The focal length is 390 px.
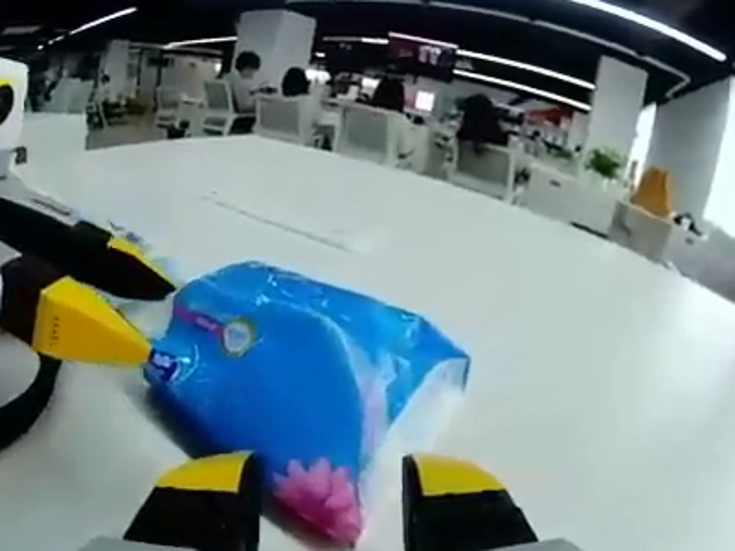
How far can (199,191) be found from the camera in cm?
52.4

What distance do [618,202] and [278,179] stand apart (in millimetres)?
3288

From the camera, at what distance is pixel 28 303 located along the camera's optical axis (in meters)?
0.091

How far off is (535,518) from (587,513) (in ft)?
0.116

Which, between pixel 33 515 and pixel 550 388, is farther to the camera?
pixel 550 388

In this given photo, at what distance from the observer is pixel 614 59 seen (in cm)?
425.9

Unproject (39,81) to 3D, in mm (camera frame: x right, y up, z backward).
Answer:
(-4566, 2867, -3551)

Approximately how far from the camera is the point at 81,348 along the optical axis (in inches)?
4.12

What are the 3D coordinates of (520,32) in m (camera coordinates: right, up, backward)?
(2.258, 3.407, -4.425)

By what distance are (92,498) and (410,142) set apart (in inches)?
119.62

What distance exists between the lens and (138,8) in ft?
12.591

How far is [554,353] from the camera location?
0.301 meters

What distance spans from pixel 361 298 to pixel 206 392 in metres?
0.076

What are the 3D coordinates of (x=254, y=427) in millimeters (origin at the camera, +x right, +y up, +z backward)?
(-41, -57, -133)

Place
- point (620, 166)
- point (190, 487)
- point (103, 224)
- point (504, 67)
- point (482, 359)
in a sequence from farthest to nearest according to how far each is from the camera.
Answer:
point (504, 67)
point (620, 166)
point (103, 224)
point (482, 359)
point (190, 487)

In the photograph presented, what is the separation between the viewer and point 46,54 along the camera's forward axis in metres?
3.459

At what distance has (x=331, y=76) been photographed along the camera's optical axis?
12.387 feet

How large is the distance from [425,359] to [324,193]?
1.667ft

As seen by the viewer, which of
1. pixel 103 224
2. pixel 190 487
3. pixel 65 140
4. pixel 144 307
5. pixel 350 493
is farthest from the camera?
pixel 65 140

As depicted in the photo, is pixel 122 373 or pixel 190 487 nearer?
pixel 190 487

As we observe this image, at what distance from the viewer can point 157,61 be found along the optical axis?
14.105 ft

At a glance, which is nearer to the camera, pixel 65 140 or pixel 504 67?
pixel 65 140

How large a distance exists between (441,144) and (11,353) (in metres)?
3.318
